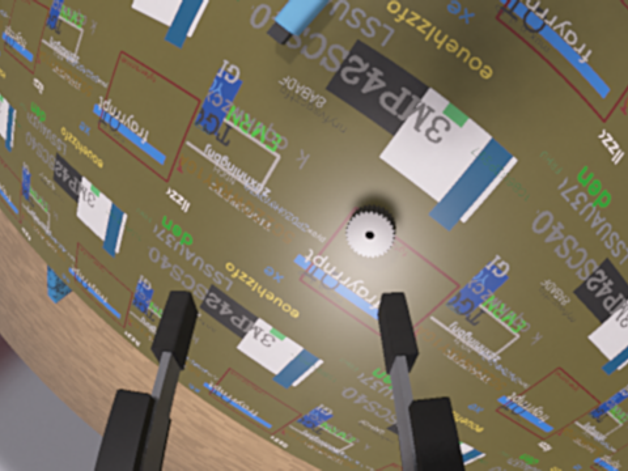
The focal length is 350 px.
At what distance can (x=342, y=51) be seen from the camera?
201 mm

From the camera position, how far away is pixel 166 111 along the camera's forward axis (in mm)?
254

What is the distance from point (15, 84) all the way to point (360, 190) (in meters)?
0.446

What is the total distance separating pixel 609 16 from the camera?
0.134 meters

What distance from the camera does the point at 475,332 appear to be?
25.9 centimetres

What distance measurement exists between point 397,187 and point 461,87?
81mm

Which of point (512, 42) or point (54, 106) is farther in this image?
point (54, 106)

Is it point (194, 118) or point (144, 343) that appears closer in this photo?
point (194, 118)

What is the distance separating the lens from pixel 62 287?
1.445 metres

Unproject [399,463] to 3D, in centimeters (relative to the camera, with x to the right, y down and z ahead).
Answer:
(11.0, 29.2, 36.7)

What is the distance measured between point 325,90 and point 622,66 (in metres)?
0.211

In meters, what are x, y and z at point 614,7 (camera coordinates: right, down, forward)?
(0.198, -0.150, 0.129)

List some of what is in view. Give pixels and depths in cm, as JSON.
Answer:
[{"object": "gear", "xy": [374, 223], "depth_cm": 22.9}, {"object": "plug", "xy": [295, 18], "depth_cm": 18.5}]

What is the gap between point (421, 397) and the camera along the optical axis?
0.305 meters

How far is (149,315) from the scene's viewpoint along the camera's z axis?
0.371 m

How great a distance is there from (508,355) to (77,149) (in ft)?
1.532

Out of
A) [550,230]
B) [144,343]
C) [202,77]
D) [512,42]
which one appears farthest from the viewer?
[144,343]

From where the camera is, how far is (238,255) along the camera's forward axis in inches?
11.52
